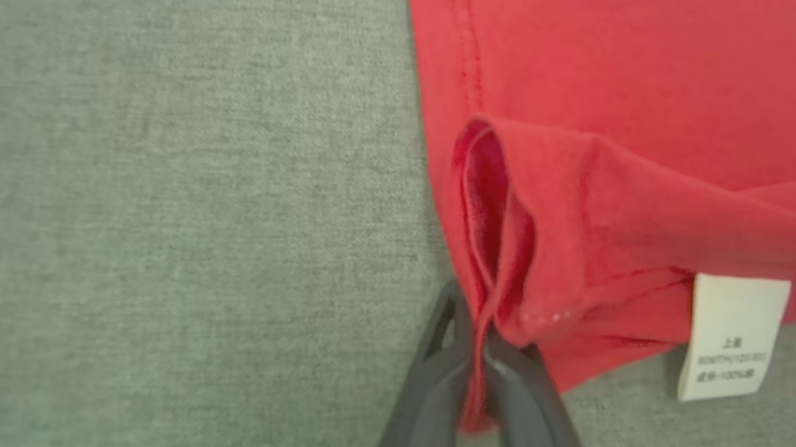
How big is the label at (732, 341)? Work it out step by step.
Physical size ≈ 3.0 cm
Opposite edges: (724, 396), (743, 278)
Apparent size = √((743 − 724)² + (396 − 278)²) = 120 px
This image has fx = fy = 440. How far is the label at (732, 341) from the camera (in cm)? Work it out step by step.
Distance from the camera = focal length × physical size ÷ apparent size = 440 × 3.0 ÷ 120 = 11.0 cm
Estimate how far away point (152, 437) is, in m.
0.087
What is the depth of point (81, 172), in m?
0.095
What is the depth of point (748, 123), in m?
0.137
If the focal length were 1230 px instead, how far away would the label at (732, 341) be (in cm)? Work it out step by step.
Distance from the camera = focal length × physical size ÷ apparent size = 1230 × 3.0 ÷ 120 = 30.8 cm
